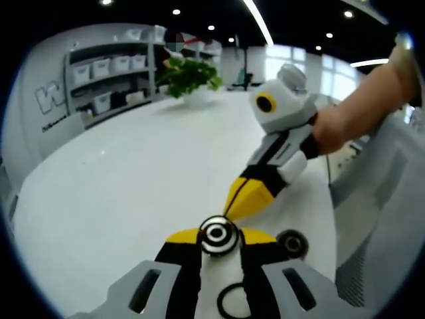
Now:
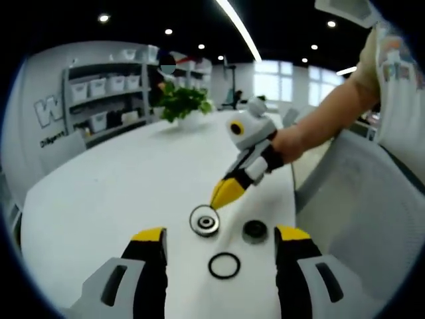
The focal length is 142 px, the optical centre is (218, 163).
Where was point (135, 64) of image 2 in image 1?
[140, 44]
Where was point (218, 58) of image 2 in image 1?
[229, 40]
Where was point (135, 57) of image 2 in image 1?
[141, 37]
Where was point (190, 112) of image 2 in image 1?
[198, 87]
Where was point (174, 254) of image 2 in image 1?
hidden
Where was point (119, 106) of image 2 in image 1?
[124, 86]
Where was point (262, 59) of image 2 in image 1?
[274, 44]
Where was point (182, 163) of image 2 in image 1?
[186, 143]
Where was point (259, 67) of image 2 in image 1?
[271, 51]
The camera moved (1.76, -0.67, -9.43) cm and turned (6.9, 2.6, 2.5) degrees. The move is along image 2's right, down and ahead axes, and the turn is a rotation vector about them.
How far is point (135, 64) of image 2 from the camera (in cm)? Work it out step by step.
In image 1: (140, 44)
Lens distortion: too large to triangulate
Depth by eye ≈ 161.8 cm
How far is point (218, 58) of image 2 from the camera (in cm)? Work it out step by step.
In image 1: (229, 40)
Lens distortion: too large to triangulate
Depth by eye ≈ 412.3 cm
